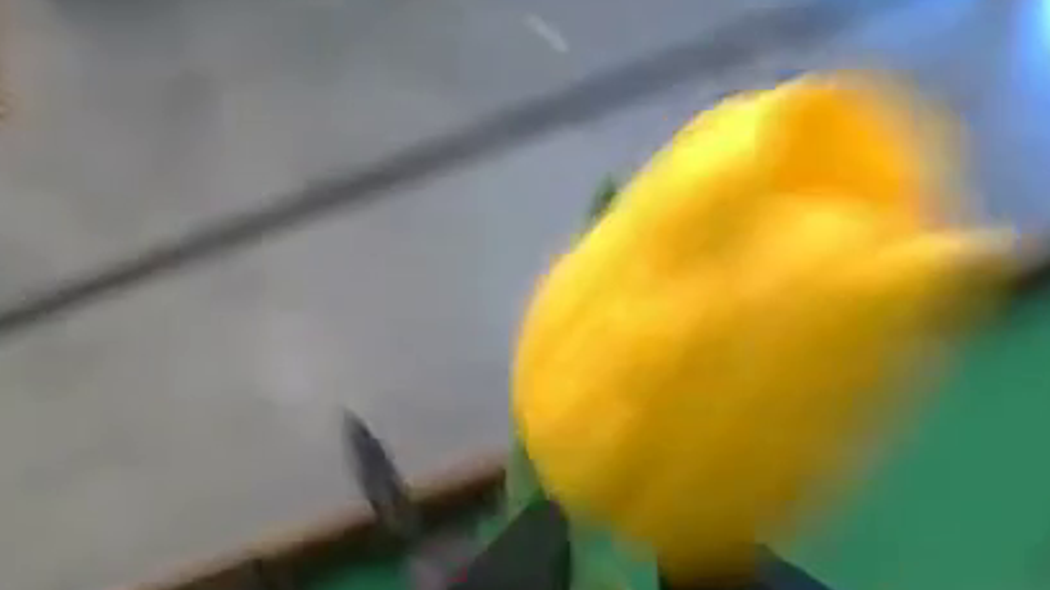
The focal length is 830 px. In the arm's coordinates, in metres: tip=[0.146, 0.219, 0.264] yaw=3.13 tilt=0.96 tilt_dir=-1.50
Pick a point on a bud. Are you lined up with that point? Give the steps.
Bud: pixel (740, 347)
Spot straight below the gripper: (592, 540)
Error right in the image ≈ 0.015 m
Error up in the image ≈ 0.000 m
Image right, in the arm's axes = (cos(yaw), sin(yaw)) = (cos(3.13), sin(3.13)) = (-1.000, 0.012)
Image up, in the arm's axes = (-sin(yaw), cos(yaw)) = (-0.012, -1.000)
Move = error right × image right + error up × image up = 0.015 × (-1.000, 0.012) + 0.000 × (-0.012, -1.000) = (-0.015, 0.000) m
New position = tip + move = (0.146, 0.219) + (-0.015, 0.000) = (0.131, 0.219) m
Distance to move = √((-0.015)² + 0.000²) = 0.015 m
Lined up (within 0.02 m)? 0.015 < 0.02, so yes
